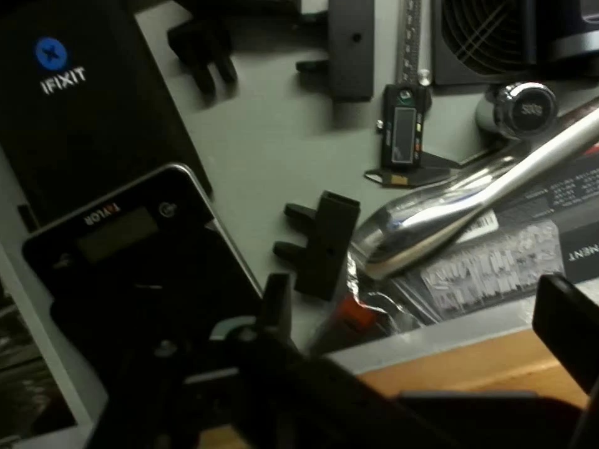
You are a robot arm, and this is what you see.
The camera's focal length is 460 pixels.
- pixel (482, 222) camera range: 12.7 in
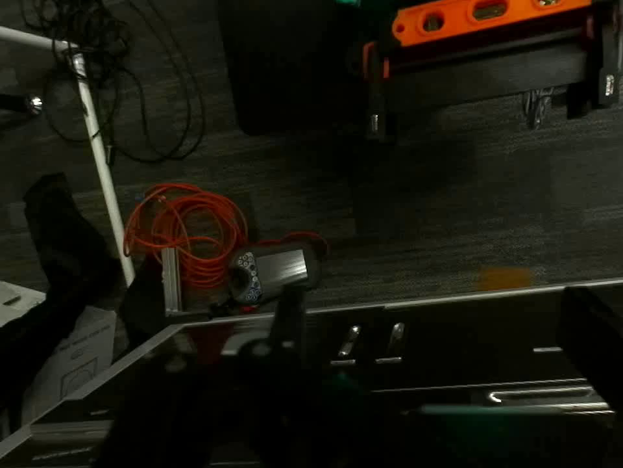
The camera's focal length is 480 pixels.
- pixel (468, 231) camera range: 51.7 in
